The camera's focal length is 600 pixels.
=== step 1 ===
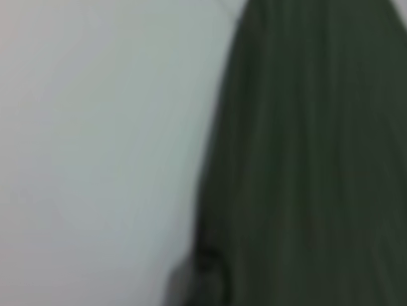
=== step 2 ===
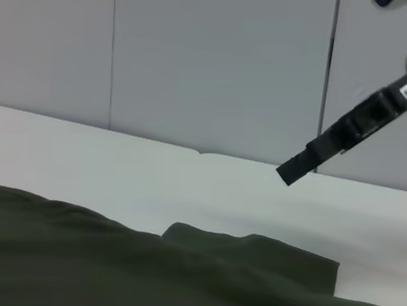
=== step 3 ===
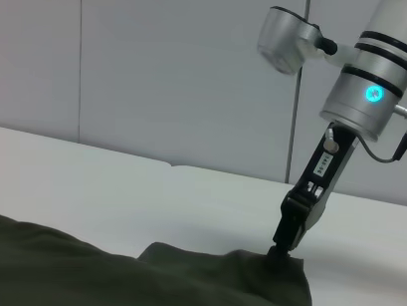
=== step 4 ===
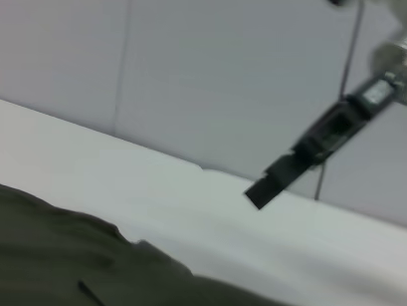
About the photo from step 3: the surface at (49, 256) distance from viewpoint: 57.8 cm
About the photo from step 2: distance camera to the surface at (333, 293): 52.9 cm
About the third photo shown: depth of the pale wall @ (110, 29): 95.0 cm
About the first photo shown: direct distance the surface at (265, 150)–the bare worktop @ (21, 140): 15.0 cm
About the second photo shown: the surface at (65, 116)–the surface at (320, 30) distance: 48.0 cm
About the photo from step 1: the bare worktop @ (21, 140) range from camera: 19.0 cm
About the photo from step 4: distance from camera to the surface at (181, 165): 93.5 cm
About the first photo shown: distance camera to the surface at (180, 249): 23.7 cm
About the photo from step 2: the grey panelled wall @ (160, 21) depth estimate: 95.7 cm
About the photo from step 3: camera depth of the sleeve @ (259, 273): 57.3 cm
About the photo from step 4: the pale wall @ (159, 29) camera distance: 96.2 cm
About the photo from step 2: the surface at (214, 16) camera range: 91.5 cm
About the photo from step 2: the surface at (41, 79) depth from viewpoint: 108.4 cm
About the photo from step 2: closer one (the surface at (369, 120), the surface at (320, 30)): the surface at (369, 120)
